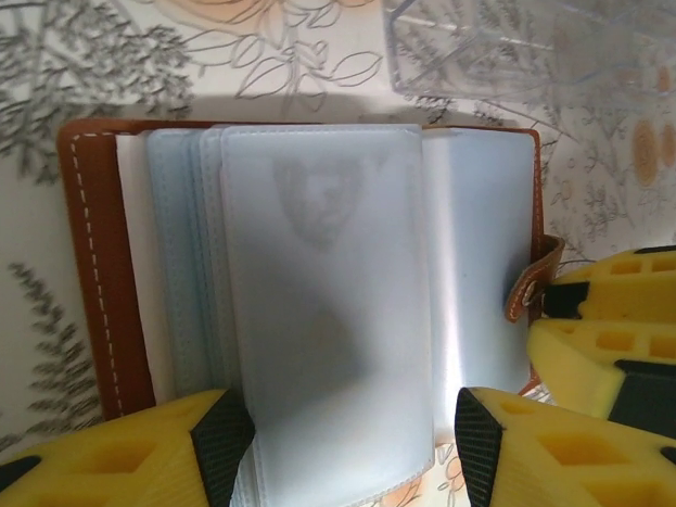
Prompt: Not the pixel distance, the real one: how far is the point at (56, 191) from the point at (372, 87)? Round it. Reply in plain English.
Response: Straight line: 9 centimetres.

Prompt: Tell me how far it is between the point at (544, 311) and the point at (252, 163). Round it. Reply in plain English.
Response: The distance is about 14 centimetres.

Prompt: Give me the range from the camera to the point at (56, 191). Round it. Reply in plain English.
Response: 8 centimetres, roughly.

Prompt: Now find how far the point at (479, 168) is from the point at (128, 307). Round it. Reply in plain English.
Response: roughly 10 centimetres

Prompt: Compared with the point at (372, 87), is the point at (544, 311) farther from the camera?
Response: Yes

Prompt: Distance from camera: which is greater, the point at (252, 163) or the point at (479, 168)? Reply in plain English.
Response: Probably the point at (479, 168).

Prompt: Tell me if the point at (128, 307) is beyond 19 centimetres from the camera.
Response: No

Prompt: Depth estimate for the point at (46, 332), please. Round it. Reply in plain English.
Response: Approximately 8 centimetres.

